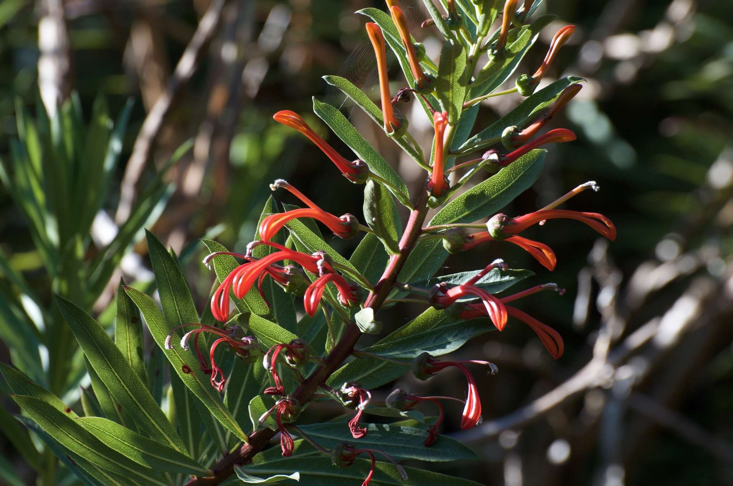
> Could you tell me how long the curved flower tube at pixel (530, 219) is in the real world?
Lengthwise, the curved flower tube at pixel (530, 219) comes in at around 36 millimeters.
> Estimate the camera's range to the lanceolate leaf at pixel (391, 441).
By my estimate, the lanceolate leaf at pixel (391, 441) is 305 millimeters from the camera.
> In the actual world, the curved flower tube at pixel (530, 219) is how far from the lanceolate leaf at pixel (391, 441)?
The estimated distance from the lanceolate leaf at pixel (391, 441) to the curved flower tube at pixel (530, 219) is 74 millimeters.
